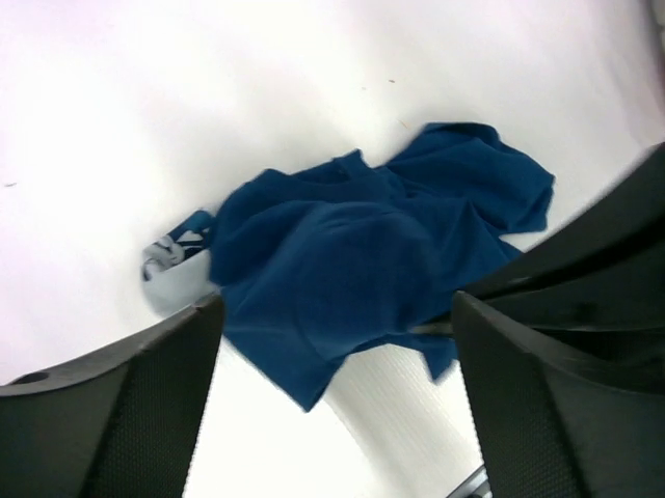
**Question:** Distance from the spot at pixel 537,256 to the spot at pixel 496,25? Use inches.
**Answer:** ~14.4 inches

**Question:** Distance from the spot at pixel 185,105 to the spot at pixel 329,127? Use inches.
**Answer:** ~5.4 inches

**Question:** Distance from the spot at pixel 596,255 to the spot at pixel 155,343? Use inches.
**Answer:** ~5.3 inches

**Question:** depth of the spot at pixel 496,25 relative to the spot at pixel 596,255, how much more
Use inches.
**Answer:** Roughly 11.4 inches farther from the camera.

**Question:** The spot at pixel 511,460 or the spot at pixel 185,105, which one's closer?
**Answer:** The closer one is the spot at pixel 511,460.

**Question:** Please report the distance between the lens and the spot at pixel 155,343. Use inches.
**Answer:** Close to 3.8 inches.

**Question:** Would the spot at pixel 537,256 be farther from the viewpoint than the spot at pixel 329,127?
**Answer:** No.

